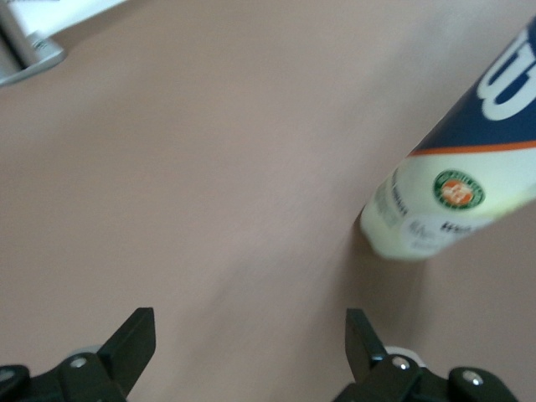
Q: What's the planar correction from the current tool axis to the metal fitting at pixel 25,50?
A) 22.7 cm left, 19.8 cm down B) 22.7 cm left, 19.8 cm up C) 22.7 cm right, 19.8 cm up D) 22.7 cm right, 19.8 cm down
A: B)
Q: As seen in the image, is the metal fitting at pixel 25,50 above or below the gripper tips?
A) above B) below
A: A)
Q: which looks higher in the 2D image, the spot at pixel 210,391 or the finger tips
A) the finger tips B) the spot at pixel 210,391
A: A)
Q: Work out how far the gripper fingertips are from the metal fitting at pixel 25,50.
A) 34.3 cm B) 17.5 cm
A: A)
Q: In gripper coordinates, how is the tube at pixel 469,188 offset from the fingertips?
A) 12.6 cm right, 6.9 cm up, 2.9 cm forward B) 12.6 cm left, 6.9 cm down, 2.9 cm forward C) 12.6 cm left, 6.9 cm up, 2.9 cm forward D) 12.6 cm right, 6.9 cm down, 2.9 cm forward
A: A)
